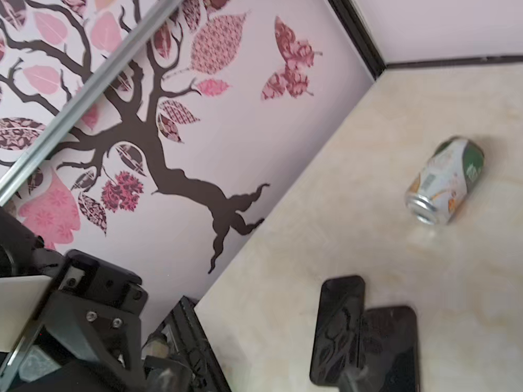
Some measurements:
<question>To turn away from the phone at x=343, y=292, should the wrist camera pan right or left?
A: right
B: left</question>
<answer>B: left</answer>
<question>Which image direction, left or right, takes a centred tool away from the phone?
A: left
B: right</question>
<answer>A: left</answer>
